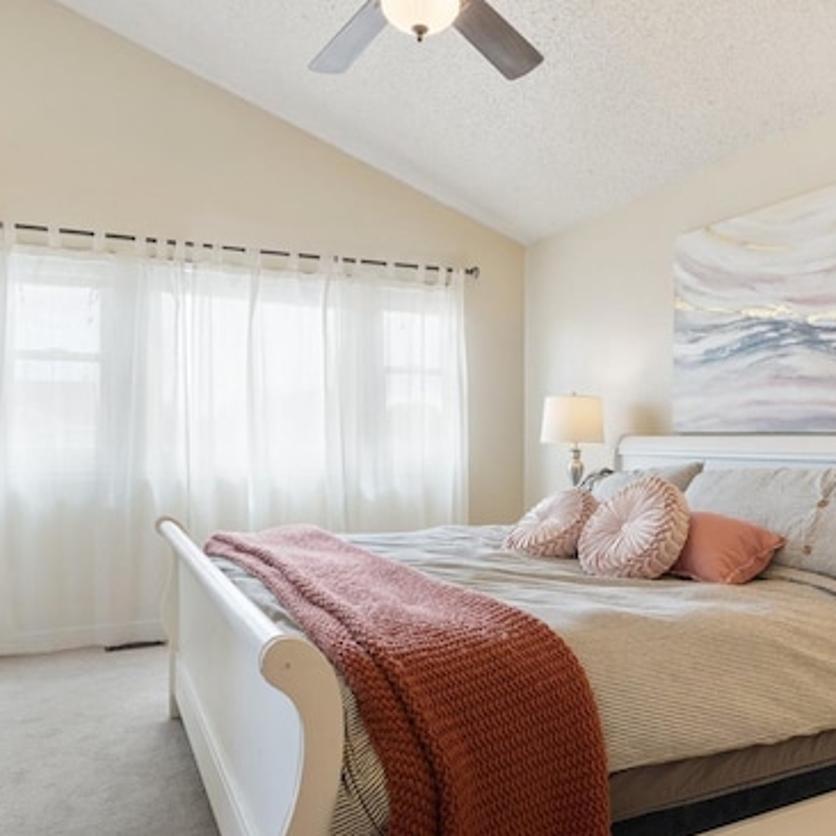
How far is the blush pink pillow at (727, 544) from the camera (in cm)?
210.5
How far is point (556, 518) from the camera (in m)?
2.557
